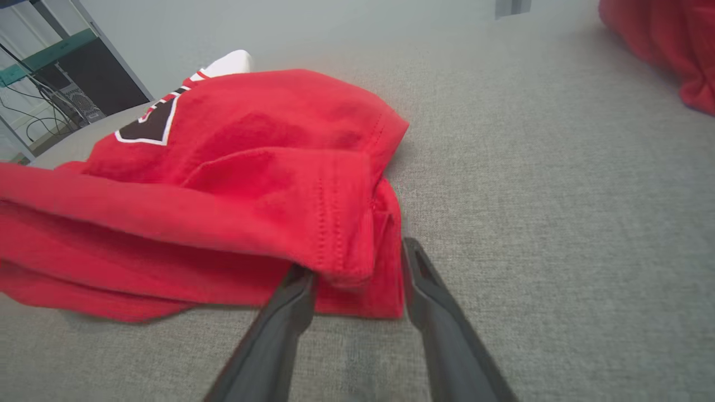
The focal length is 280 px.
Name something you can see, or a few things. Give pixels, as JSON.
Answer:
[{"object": "jersey", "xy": [252, 167]}]

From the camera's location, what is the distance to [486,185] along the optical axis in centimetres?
14.5

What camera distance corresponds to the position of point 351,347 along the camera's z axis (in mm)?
118

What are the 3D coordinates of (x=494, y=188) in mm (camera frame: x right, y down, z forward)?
(70, -18, 142)

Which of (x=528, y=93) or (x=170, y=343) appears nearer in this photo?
(x=170, y=343)

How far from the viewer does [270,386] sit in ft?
0.199

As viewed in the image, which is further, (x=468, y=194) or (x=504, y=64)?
(x=504, y=64)

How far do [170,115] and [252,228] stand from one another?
122mm

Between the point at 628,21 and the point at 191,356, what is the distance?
0.355 m

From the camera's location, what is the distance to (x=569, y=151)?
0.477 ft

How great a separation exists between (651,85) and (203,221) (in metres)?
0.267

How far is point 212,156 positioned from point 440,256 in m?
0.140

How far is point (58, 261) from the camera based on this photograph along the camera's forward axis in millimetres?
140

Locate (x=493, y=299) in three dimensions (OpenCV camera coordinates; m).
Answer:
(0.056, 0.031, 0.113)

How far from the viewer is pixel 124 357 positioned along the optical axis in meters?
0.148

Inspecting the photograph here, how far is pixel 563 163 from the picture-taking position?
0.141 meters

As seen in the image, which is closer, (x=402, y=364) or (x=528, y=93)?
(x=402, y=364)

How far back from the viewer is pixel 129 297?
153 millimetres
